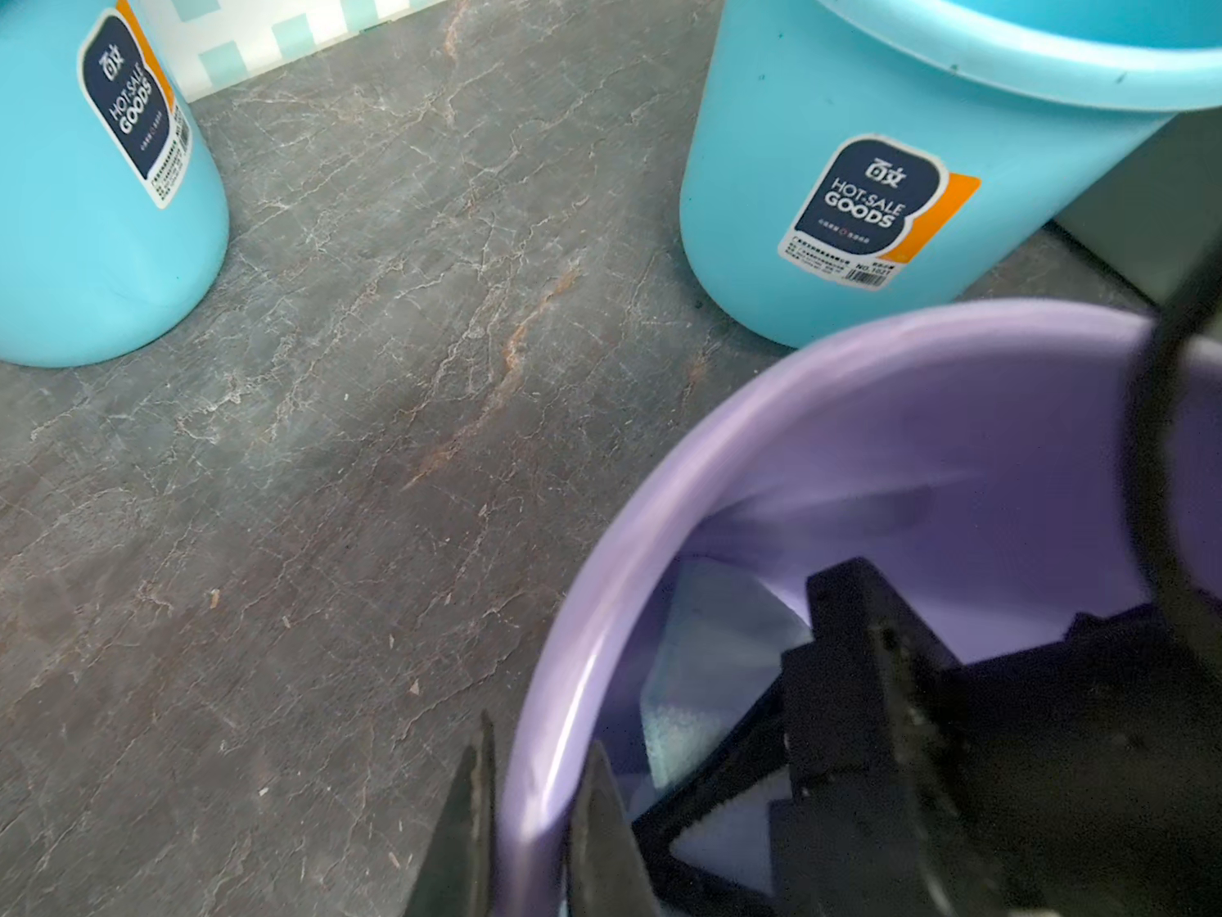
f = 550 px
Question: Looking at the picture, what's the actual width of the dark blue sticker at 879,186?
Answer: ~3.8 centimeters

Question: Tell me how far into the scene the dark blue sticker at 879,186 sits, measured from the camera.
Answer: ~22.1 centimeters

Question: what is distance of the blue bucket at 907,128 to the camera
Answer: ~19.8 centimeters

